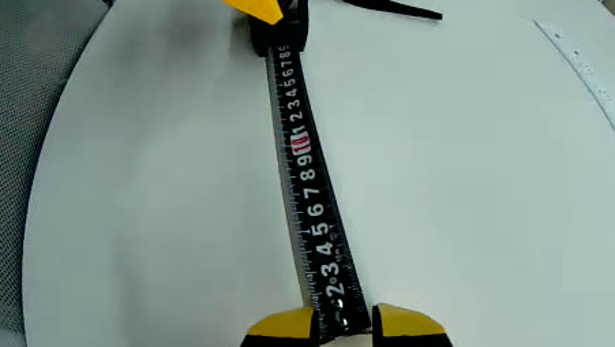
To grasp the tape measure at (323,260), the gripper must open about 2.5 centimetres.
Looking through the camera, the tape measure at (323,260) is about 12.4 centimetres away.
